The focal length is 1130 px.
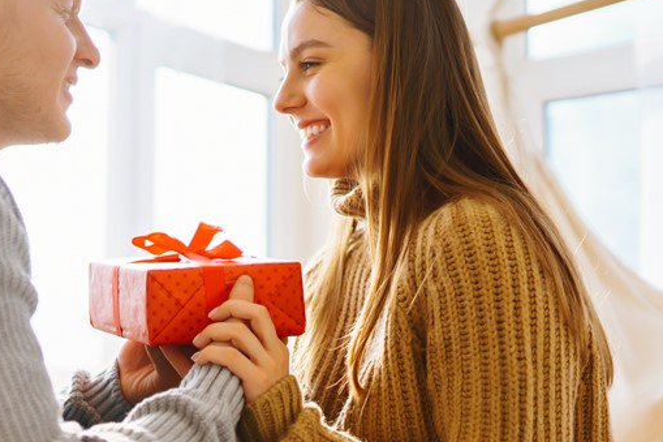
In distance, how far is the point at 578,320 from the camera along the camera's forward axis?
1.16 metres

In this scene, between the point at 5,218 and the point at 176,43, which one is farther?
the point at 176,43

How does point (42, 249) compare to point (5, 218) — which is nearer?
point (5, 218)

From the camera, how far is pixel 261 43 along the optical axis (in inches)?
125

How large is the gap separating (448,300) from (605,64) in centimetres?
195

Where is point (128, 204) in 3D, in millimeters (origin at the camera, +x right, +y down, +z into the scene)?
(-480, -41, 2634)

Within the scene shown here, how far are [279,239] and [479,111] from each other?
1.89 metres

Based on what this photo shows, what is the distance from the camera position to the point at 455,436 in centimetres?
108

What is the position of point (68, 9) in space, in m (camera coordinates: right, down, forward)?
(-0.27, -0.22, 1.13)

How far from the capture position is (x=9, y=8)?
1.05 metres

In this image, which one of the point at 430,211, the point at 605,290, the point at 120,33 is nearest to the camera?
the point at 430,211

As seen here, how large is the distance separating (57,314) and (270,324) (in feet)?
4.73

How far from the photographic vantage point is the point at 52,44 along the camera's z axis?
3.58 ft

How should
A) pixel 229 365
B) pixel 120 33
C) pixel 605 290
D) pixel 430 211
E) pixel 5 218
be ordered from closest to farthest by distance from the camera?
1. pixel 5 218
2. pixel 229 365
3. pixel 430 211
4. pixel 605 290
5. pixel 120 33

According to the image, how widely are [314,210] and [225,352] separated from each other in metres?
2.21

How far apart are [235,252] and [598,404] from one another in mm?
400

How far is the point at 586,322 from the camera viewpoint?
3.88 feet

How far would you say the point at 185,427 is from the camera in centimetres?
86

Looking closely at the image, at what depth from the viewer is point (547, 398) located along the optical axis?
109cm

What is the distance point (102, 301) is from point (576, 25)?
209 centimetres

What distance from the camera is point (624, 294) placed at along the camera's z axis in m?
2.27

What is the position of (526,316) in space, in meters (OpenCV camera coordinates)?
(0.18, 0.09, 1.10)

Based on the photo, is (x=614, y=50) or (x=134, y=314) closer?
(x=134, y=314)
